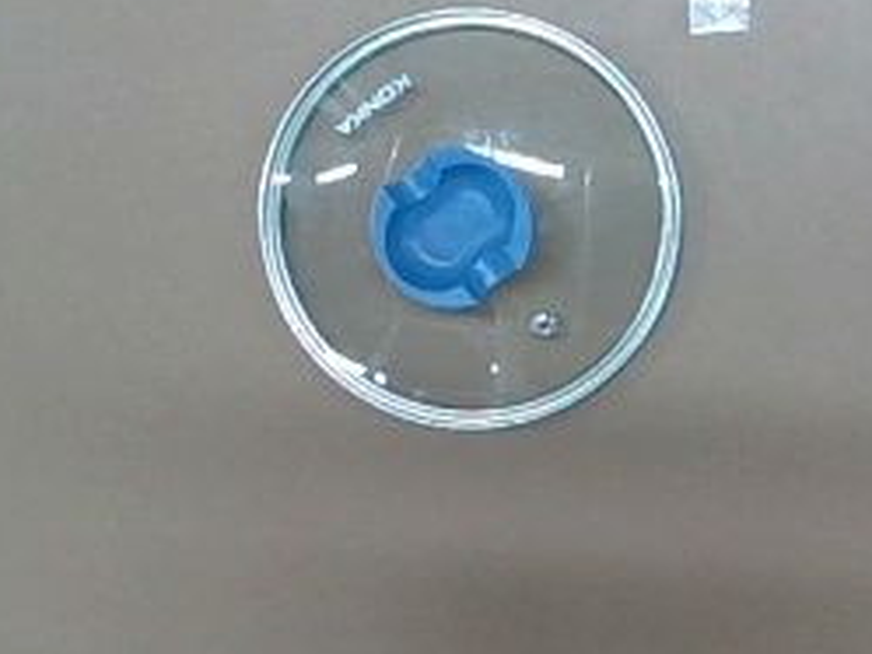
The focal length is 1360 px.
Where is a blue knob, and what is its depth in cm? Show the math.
Pixel: (453, 225)
Edge pixels: (388, 279), (514, 180)
Span in pixels = sqrt((514 - 388)^2 + (279 - 180)^2) = 160 px
Physical span: about 6.1 cm
Depth = focal length * physical span / span in pixels = 1360 * 6.1 / 160 = 51.9 cm
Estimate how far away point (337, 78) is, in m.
0.558
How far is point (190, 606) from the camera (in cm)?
57.6
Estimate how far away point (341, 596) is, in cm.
57.3
